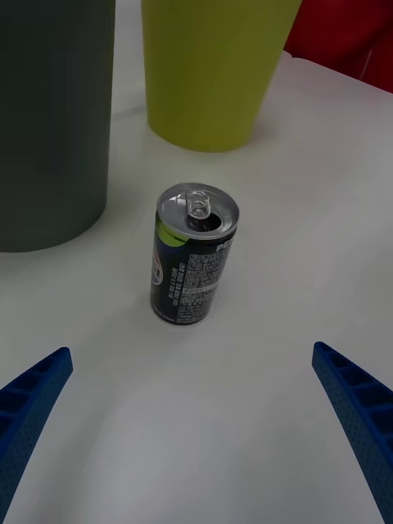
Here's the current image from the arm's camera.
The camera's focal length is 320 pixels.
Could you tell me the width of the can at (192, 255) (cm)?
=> Somewhere near 5.0 centimetres.
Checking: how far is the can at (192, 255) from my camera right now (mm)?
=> Maybe 195 millimetres.
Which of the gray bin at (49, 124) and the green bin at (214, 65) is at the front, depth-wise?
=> The gray bin is nearer the lens.
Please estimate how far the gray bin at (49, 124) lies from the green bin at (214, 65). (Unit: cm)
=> About 21.8 centimetres, straight-line.
